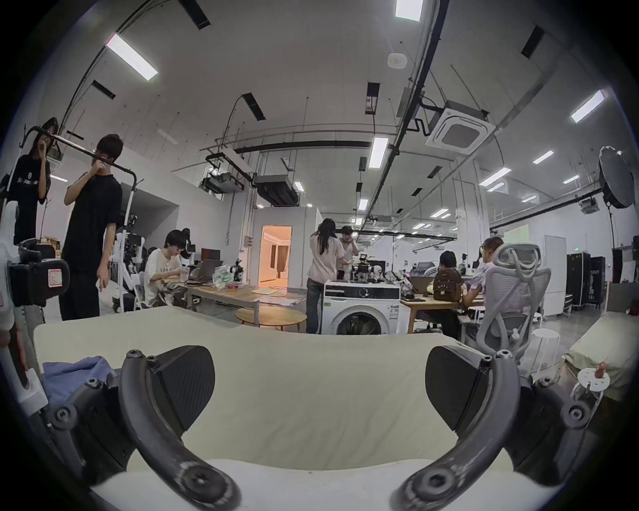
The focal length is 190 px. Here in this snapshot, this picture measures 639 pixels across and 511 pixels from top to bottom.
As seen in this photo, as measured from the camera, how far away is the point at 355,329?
140.0 centimetres

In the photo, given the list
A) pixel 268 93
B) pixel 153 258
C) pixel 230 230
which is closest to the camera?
pixel 153 258

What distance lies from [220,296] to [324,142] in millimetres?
3858

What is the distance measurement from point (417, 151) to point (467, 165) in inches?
80.91

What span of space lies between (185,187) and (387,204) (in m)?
8.41

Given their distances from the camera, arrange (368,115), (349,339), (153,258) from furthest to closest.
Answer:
1. (368,115)
2. (153,258)
3. (349,339)

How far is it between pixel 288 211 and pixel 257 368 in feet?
20.88

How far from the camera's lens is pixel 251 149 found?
12.594ft

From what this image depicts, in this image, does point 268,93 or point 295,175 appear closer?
point 268,93

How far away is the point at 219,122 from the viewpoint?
177.05 inches

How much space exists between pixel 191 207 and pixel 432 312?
5983 millimetres

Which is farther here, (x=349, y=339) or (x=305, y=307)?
(x=305, y=307)

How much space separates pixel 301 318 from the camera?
73.22 inches

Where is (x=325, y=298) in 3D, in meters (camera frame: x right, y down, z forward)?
(0.047, 0.321, 1.394)

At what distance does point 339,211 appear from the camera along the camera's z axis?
28.024 feet

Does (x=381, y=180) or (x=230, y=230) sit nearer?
(x=381, y=180)

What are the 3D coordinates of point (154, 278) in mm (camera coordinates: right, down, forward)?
(-1484, 202, 1269)

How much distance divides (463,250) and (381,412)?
22.388ft

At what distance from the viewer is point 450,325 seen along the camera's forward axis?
1.65 m

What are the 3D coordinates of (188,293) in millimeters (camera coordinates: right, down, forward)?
(-1277, 374, 1548)

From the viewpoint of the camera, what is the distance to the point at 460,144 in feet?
7.85

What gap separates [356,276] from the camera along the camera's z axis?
2613 mm

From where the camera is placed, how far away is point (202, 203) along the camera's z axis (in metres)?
4.96
